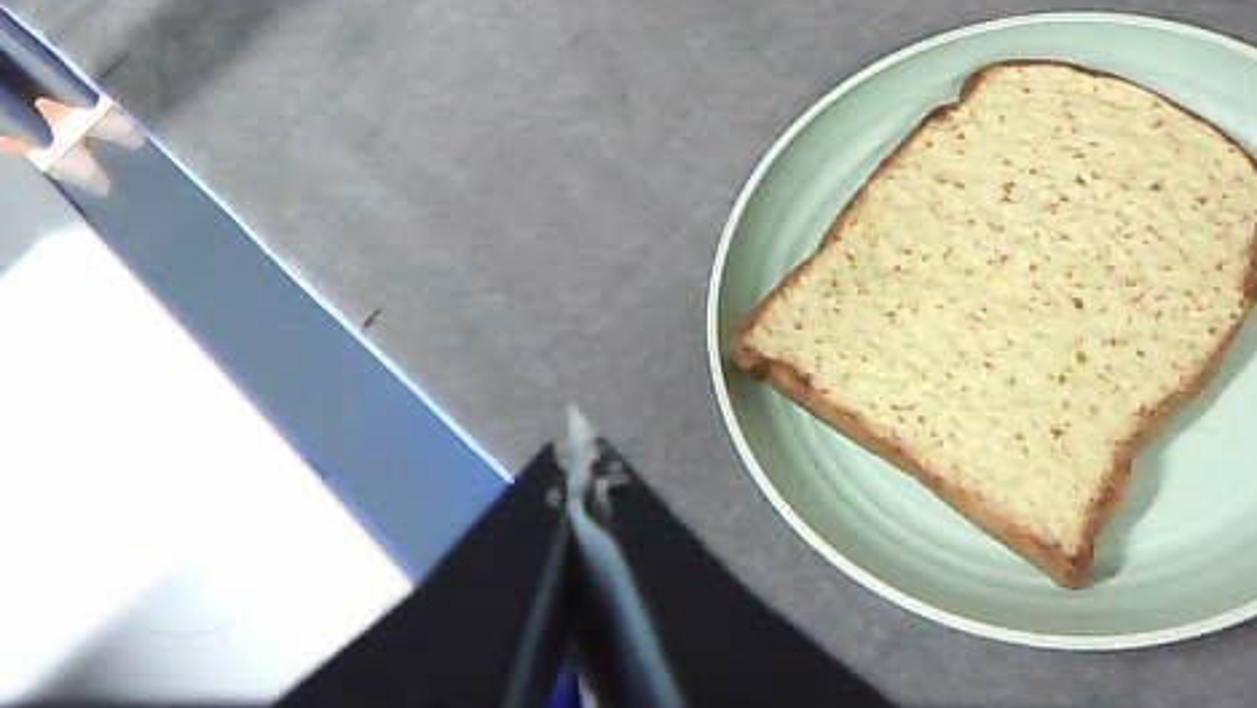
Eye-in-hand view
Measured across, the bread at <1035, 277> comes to 11 centimeters.
